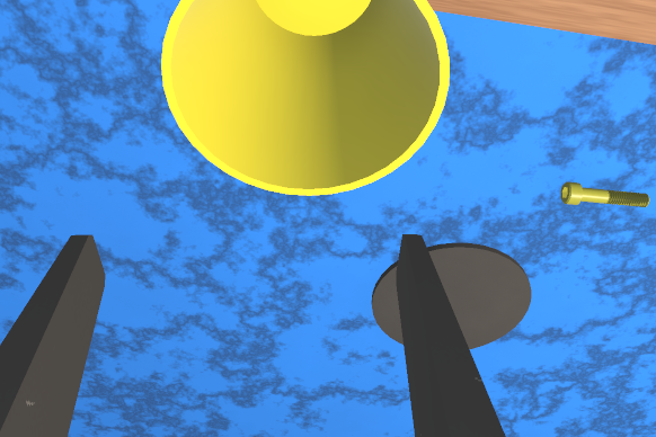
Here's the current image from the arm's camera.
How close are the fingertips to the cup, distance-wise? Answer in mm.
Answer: About 159 mm from the cup.
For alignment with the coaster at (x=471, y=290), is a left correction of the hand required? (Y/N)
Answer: N
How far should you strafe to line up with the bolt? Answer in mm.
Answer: Looks like 174 mm right.
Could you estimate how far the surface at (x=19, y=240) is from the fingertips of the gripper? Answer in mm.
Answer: The surface at (x=19, y=240) is 301 mm away.
